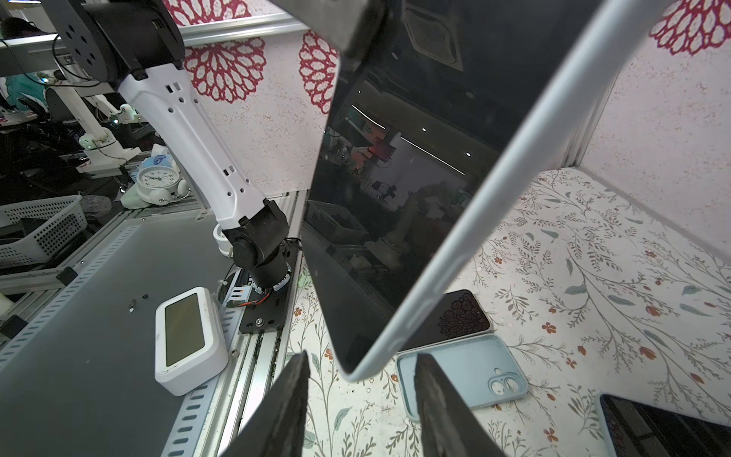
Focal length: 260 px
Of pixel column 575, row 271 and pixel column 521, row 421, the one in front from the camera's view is pixel column 521, row 421.
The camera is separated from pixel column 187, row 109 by 31 cm.
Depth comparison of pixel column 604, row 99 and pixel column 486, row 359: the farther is pixel column 604, row 99.
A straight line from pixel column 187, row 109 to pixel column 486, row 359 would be 48 cm long.
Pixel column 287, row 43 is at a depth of 54 cm.
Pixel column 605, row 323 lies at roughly 36 cm from the camera.
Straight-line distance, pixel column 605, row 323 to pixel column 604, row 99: 55 cm.
